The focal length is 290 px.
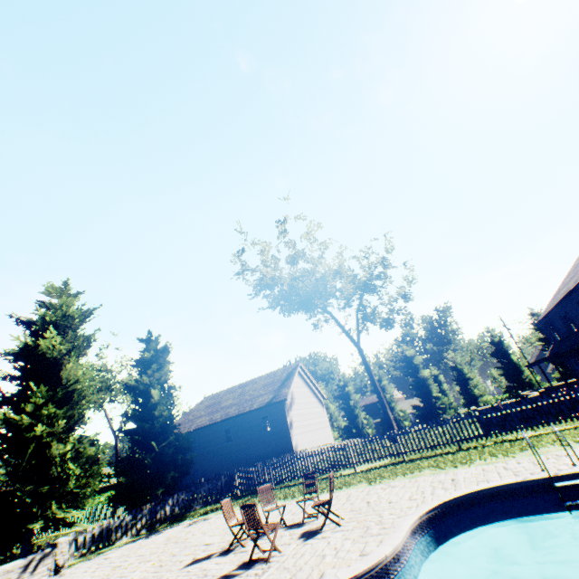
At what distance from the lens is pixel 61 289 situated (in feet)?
56.3

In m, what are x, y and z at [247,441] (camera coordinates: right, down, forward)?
(-4.39, 15.90, 30.20)

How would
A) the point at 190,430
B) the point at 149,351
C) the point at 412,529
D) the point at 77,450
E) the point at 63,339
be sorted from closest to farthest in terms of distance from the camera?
1. the point at 412,529
2. the point at 77,450
3. the point at 63,339
4. the point at 149,351
5. the point at 190,430

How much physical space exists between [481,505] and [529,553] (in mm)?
1150

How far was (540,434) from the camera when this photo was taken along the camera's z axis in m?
11.8

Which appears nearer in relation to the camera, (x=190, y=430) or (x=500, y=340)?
(x=190, y=430)

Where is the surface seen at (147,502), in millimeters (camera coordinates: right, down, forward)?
(-9436, 14109, 19172)

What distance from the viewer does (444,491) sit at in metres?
7.79

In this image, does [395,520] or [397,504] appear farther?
[397,504]

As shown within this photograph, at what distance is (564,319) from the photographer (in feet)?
83.3

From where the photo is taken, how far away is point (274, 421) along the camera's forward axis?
96.5ft

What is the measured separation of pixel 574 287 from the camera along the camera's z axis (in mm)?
20438

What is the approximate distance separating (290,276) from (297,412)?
47.9ft

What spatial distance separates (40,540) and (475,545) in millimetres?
31943

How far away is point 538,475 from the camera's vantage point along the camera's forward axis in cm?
695

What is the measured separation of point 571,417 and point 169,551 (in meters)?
16.1

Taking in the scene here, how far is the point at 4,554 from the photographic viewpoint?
11055 mm

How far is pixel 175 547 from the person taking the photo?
31.1 ft

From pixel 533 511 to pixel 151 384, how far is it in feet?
69.5

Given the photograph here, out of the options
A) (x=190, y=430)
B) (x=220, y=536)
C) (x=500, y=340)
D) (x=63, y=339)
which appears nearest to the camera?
(x=220, y=536)

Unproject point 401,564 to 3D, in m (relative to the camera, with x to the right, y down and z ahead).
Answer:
(2.05, 5.03, 5.31)

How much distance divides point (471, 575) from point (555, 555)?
1897 millimetres

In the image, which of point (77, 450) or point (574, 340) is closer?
point (77, 450)
